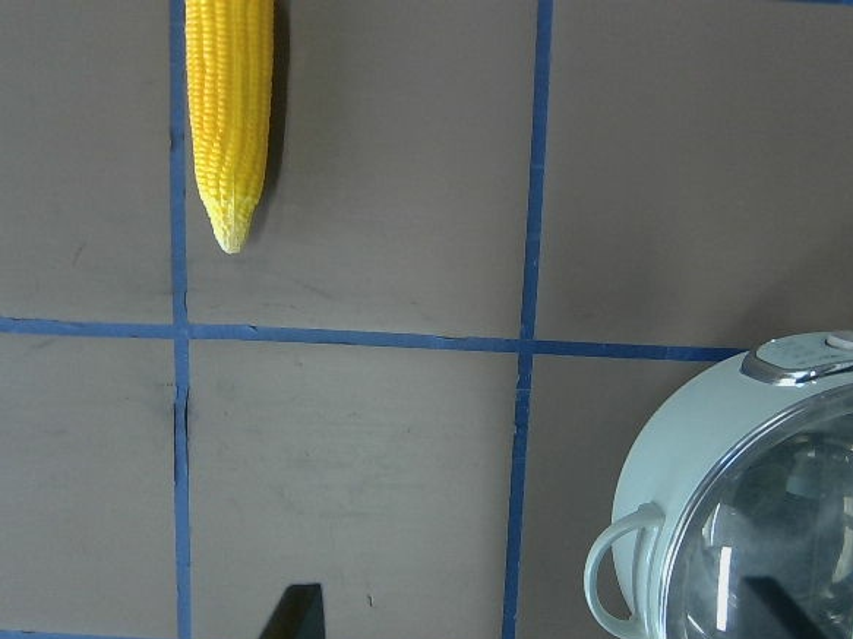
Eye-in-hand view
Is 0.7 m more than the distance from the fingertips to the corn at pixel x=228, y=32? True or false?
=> true
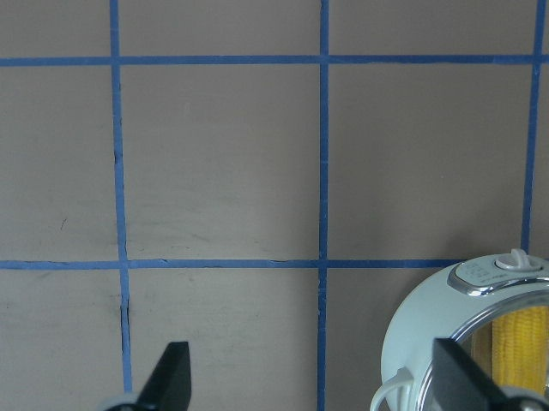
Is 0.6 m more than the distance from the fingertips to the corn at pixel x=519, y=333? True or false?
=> true
